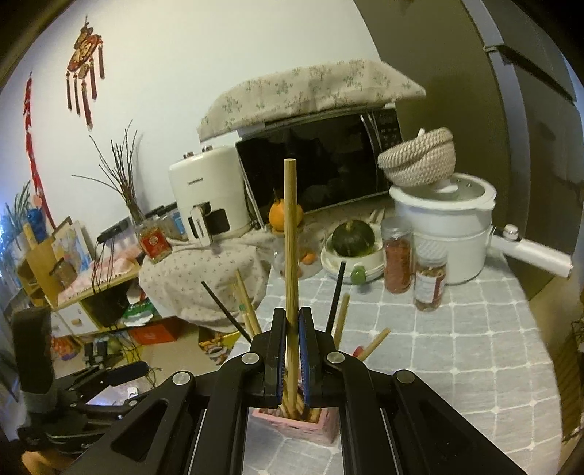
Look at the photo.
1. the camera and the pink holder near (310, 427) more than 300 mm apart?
No.
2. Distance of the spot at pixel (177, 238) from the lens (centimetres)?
73.6 cm.
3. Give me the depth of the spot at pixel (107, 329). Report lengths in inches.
31.9 in.
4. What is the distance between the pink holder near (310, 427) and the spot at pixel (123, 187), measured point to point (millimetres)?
1021 mm.
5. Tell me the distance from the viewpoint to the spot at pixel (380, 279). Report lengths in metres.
0.471 m.
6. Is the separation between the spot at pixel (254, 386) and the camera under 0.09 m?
Yes.
